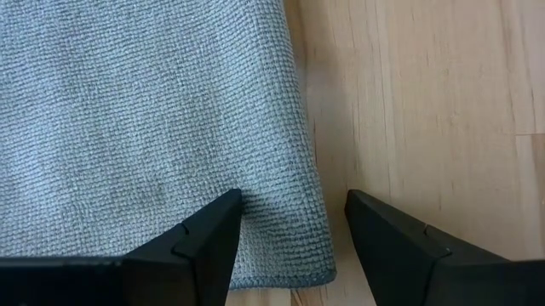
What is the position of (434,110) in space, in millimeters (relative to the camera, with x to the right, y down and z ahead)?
(60, -17, 103)

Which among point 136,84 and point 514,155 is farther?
point 136,84

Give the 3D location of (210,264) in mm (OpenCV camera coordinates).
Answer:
(-16, 27, 67)

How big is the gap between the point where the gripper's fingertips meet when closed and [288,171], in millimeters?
18

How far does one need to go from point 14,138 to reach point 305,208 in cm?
13.3

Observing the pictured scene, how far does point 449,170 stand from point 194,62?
111 millimetres

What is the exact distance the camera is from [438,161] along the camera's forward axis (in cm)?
10.2

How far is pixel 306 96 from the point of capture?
0.108 m

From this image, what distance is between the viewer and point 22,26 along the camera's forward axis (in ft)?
0.411

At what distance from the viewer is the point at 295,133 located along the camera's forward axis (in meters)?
0.099

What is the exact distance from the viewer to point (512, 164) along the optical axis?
9.9cm

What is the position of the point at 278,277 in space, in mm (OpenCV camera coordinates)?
(1, 46, 103)

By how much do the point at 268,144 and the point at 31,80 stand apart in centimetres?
11.4

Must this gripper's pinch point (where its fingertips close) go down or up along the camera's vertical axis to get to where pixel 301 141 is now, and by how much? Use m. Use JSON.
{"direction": "up", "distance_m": 0.024}

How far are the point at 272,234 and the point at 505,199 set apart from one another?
3.36 inches

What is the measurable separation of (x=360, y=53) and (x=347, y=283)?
0.289ft

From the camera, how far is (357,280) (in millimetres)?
102

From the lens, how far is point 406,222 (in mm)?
76

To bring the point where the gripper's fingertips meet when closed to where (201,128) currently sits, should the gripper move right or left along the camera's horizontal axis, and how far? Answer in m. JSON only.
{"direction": "left", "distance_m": 0.041}

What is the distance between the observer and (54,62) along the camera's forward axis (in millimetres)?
125

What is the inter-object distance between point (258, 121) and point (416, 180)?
2.50 inches

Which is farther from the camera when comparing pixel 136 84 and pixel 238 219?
pixel 136 84

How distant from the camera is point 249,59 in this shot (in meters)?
0.108

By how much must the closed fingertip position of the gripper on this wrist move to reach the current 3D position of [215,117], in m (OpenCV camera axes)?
(-0.035, -0.035, 0.006)

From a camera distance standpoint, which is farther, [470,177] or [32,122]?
[32,122]
